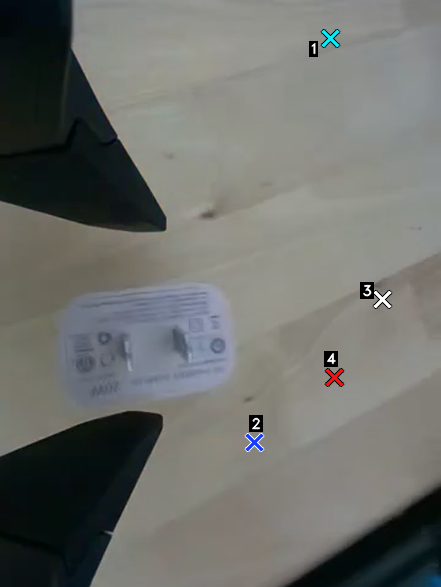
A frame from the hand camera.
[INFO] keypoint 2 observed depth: 6.1 inches
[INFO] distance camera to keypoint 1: 6.3 inches
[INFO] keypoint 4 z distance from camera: 6.4 inches
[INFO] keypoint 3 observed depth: 6.6 inches
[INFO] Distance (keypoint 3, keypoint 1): 4.3 inches
